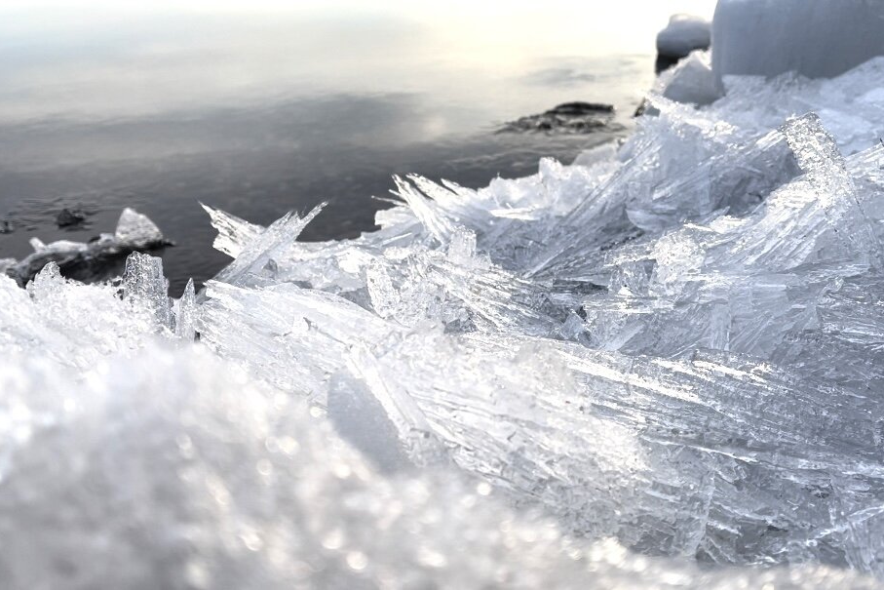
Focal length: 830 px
### Report the depth difference of the wet rock located at x=86, y=253 with respect to the surface at x=659, y=327.
The wet rock located at x=86, y=253 is farther by 0.959 meters.

### What is the distance between the dark rock located at x=567, y=120 and the wet rock located at x=86, y=253, measured point to point?
My estimate is 1.636 meters.

### For this image, determine the depth of the dark rock located at x=567, y=120.
It's roughly 2.769 meters from the lens.

### What is the range offset of the surface at x=825, y=232 behind the surface at x=623, y=455?
The surface at x=825, y=232 is 0.137 meters farther back.

### If you measured straight from the surface at x=659, y=327 to the surface at x=825, y=232 with a ruler, what would you get?
Somewhere around 0.177 meters.

